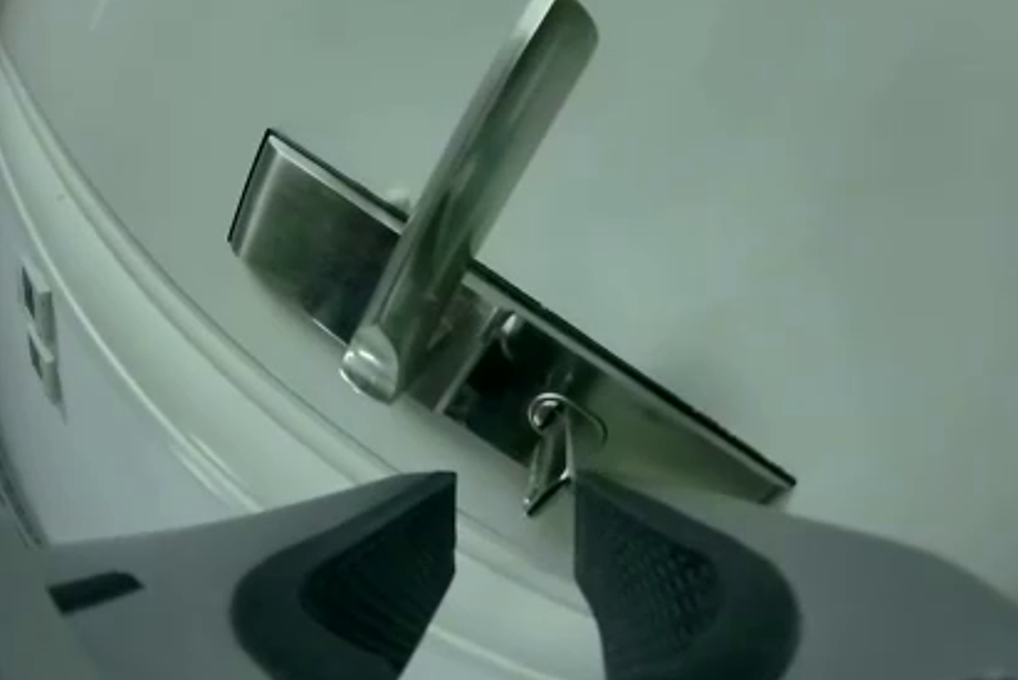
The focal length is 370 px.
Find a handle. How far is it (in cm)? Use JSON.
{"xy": [544, 58], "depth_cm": 8.2}
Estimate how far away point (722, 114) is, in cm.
13.1
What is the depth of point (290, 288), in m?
0.172
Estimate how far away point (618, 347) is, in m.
0.158
